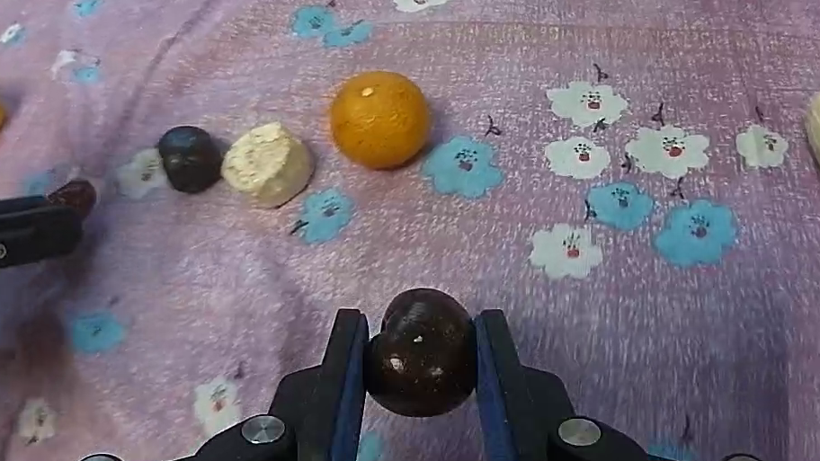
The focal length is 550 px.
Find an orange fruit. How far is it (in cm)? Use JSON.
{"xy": [380, 112], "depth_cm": 16.7}
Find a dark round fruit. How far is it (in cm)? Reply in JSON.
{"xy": [420, 363], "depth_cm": 10.5}
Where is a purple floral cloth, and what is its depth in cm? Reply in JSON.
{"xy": [620, 3], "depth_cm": 21.3}
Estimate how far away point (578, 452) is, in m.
0.071
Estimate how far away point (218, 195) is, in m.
0.192
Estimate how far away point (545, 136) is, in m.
0.180
